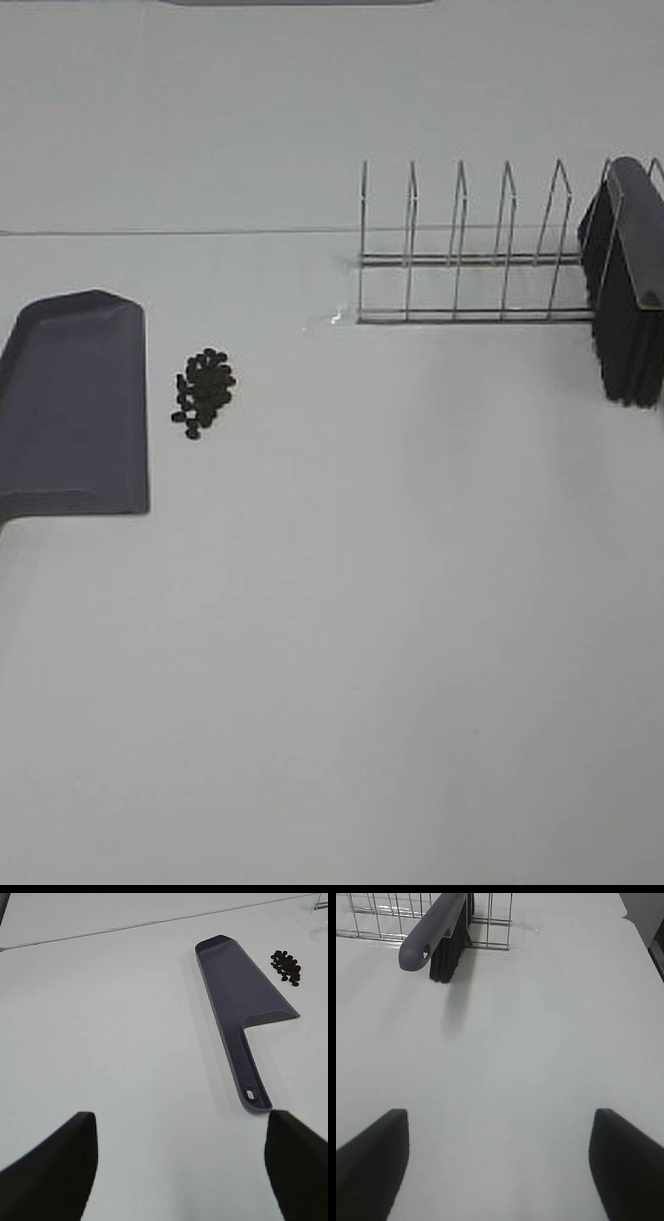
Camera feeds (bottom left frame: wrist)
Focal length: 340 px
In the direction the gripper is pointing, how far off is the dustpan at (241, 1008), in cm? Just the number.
39.8
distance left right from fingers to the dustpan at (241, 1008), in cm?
right 9.7
